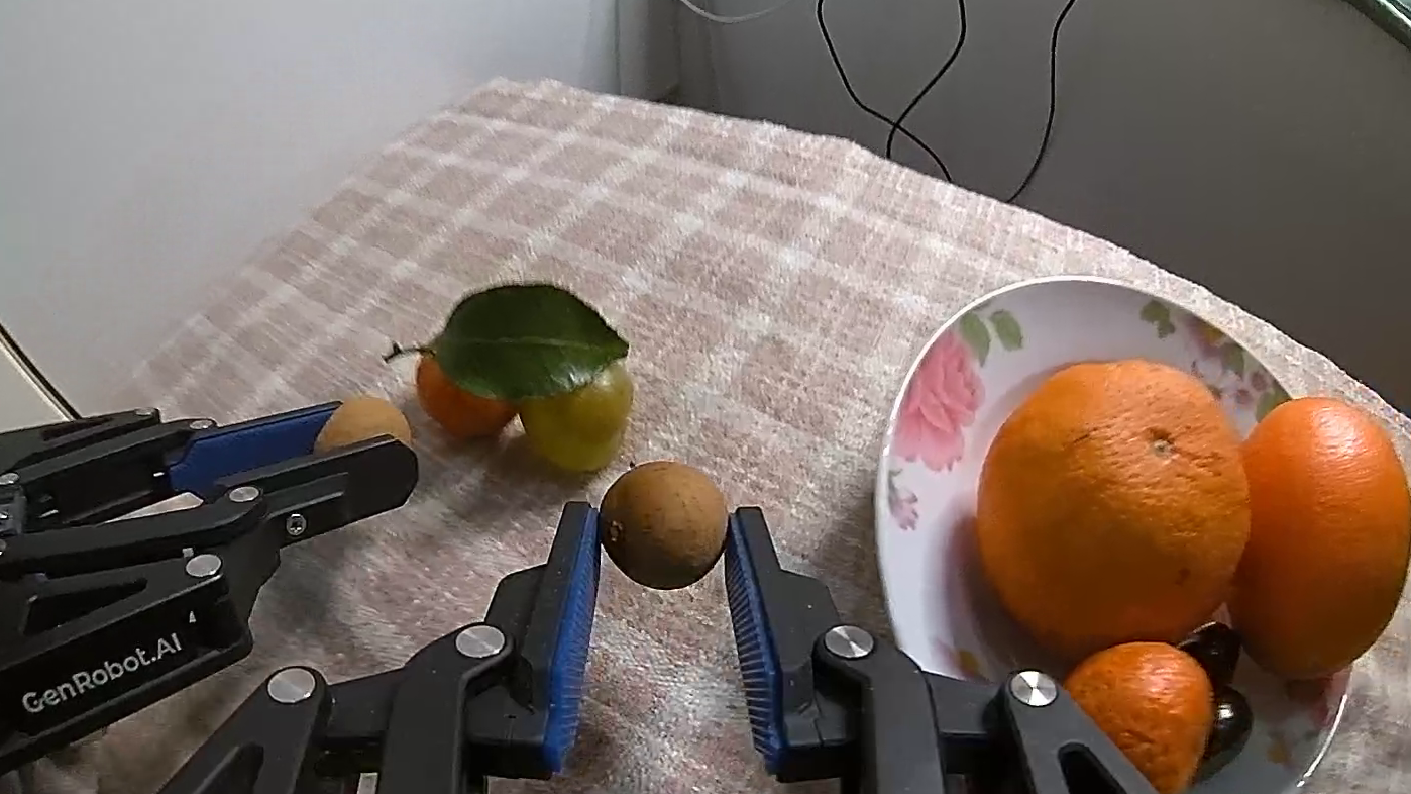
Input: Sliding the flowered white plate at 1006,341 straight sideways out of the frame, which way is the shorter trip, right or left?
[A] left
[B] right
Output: [B] right
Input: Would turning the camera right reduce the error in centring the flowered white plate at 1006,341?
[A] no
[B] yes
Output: [B] yes
